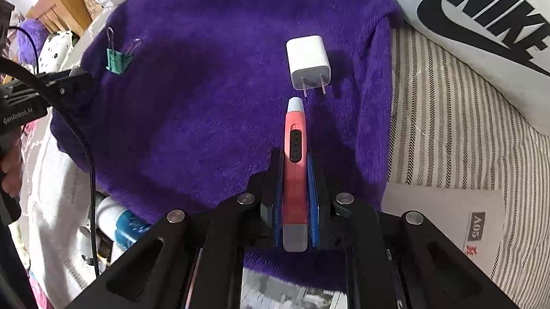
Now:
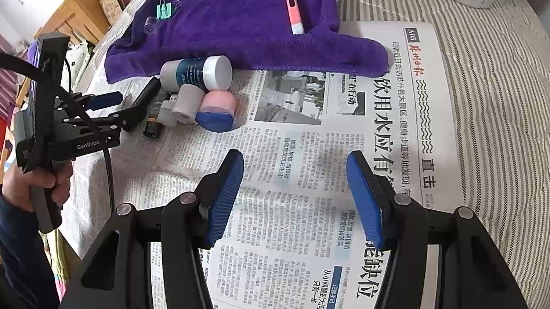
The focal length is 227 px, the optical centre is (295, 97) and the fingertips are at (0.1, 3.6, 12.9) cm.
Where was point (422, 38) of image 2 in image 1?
[485, 232]
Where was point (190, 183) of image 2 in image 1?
out of view
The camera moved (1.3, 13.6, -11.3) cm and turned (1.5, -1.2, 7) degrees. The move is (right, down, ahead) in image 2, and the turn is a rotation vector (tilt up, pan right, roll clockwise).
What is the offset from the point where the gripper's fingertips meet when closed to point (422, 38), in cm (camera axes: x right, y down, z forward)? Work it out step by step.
Match in image 1: (485, 232)
Lens distortion: too large to triangulate
Estimated depth: about 19.9 cm
Right of the camera: about 12.9 cm
Down from the camera: about -6.0 cm
Offset = (right, down, depth) - fingertips = (12.9, -6.0, 19.9) - (0.1, 3.6, 12.9) = (12.8, -9.6, 7.0) cm
Would closing now pinch that exact spot? no
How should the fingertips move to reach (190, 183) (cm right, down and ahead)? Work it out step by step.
Match in image 1: out of view, so can't triangulate
Estimated depth: about 17.1 cm
Right of the camera: about -9.2 cm
Down from the camera: about 7.5 cm
Offset = (right, down, depth) - fingertips = (-9.2, 7.5, 17.1) - (0.1, 3.6, 12.9) = (-9.3, 3.9, 4.2) cm
Would closing now pinch that exact spot? no
